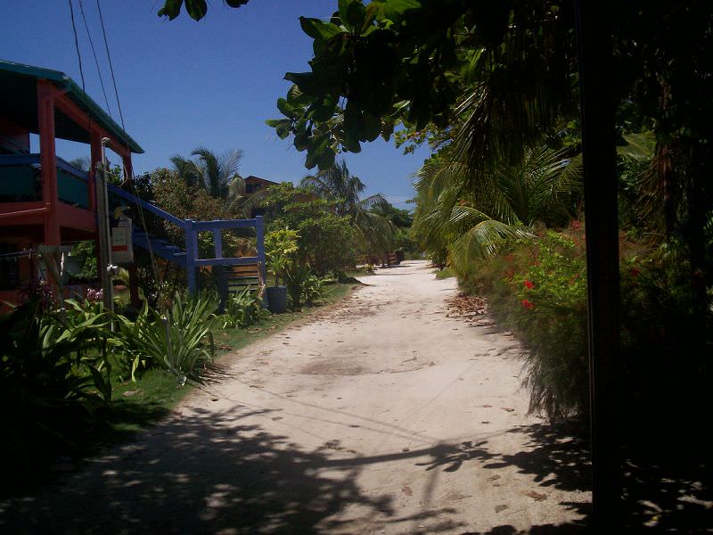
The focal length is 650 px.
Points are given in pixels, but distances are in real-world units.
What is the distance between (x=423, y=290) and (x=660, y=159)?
18.4 meters

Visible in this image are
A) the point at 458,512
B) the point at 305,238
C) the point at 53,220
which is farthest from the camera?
the point at 305,238

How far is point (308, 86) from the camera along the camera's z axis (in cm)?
396

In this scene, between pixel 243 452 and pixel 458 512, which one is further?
pixel 243 452

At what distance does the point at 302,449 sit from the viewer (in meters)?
5.69

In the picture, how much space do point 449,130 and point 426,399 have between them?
4.38 m

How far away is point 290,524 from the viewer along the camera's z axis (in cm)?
412

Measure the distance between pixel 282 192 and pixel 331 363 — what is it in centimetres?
2148

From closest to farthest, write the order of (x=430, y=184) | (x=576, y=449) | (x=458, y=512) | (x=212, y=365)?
(x=458, y=512)
(x=576, y=449)
(x=212, y=365)
(x=430, y=184)

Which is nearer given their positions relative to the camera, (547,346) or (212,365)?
(547,346)

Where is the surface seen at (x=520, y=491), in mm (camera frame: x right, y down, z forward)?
(1142, 1565, 4512)

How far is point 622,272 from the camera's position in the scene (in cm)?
527

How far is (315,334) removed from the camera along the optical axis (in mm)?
13109

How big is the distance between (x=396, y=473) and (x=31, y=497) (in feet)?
8.53

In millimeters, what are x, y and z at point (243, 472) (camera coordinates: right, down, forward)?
(-894, 1622, 5125)

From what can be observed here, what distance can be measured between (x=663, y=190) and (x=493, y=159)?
61.8 inches

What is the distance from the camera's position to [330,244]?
99.5 feet

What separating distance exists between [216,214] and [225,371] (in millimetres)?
13196

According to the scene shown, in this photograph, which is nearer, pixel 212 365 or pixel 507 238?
pixel 212 365

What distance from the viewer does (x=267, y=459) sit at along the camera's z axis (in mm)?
5434

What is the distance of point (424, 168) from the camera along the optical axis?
14.5 meters

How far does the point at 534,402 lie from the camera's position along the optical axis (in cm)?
566

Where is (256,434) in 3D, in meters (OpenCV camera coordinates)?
(-0.96, 1.59, 6.16)
